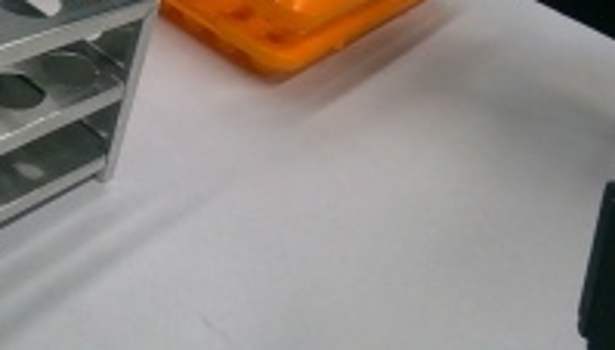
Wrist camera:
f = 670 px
Camera-wise, the spot at pixel (579, 261) or the spot at pixel (75, 137), which is closer? Answer in JSON.
Answer: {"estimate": "spot at pixel (75, 137)"}
If I'm looking through this camera, how far away is the spot at pixel (292, 85)? Give it in meters. Answer in JSON.
Answer: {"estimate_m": 0.337}
how far away is the spot at pixel (196, 113) from the spot at pixel (292, 85)
Give it in meters. Answer in JSON.
Answer: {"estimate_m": 0.065}
